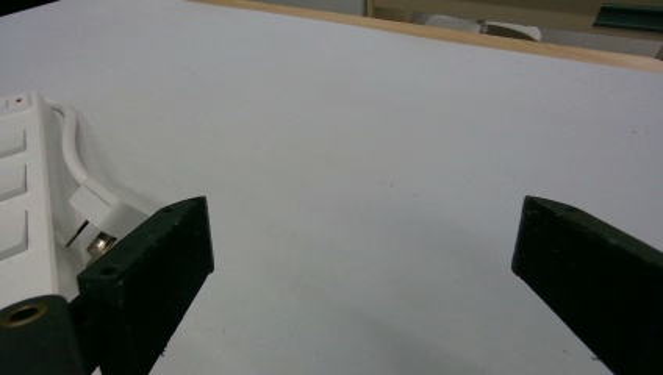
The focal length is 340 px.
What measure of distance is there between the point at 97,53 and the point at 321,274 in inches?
14.57

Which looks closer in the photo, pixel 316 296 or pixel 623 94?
pixel 316 296

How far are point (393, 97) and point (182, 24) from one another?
30.9cm

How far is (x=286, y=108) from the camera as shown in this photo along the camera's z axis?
27.0cm

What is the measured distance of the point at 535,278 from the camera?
0.088 metres

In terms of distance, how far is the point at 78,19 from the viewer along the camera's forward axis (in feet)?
1.480

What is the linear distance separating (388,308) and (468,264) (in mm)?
46

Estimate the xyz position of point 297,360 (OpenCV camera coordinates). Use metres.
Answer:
(-0.013, 0.068, 0.133)

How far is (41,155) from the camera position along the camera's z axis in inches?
7.69

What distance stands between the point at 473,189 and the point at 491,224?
0.026 meters

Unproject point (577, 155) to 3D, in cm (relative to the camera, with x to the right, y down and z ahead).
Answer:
(16.1, -2.1, 21.9)

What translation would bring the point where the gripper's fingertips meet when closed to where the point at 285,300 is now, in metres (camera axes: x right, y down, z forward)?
(-0.029, 0.042, 0.039)

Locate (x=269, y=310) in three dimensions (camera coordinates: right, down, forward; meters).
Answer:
(-0.026, 0.053, 0.149)

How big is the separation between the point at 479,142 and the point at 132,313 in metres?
0.226

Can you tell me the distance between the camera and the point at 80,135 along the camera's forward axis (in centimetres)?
25.3

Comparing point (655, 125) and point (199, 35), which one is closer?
point (655, 125)

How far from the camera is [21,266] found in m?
0.140

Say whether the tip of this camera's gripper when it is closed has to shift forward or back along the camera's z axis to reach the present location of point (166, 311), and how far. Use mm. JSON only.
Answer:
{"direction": "back", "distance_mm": 40}

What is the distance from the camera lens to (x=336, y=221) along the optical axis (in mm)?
185

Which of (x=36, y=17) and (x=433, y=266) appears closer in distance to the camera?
(x=433, y=266)

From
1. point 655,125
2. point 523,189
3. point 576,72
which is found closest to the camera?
point 523,189

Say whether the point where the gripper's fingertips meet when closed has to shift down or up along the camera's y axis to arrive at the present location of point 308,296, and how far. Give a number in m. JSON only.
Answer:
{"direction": "down", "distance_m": 0.040}

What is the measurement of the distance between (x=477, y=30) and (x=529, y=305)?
182.5cm

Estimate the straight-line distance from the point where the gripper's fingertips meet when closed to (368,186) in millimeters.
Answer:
93

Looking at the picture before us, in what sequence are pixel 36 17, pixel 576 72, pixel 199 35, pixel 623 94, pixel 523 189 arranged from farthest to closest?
pixel 36 17, pixel 199 35, pixel 576 72, pixel 623 94, pixel 523 189

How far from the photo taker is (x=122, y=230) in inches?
6.18

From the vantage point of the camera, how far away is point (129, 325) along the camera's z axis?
6.0 cm
